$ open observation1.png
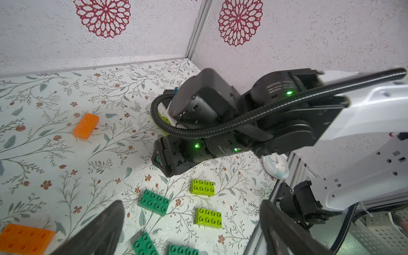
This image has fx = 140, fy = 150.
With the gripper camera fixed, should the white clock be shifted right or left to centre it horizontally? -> Left
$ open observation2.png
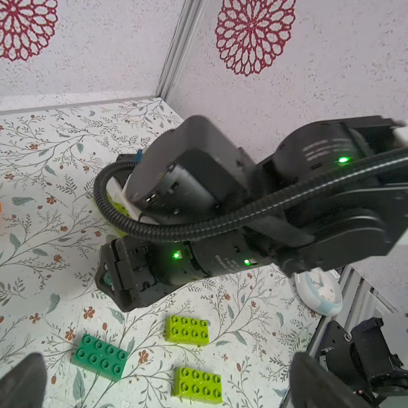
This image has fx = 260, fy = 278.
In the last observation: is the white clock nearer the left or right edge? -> Right
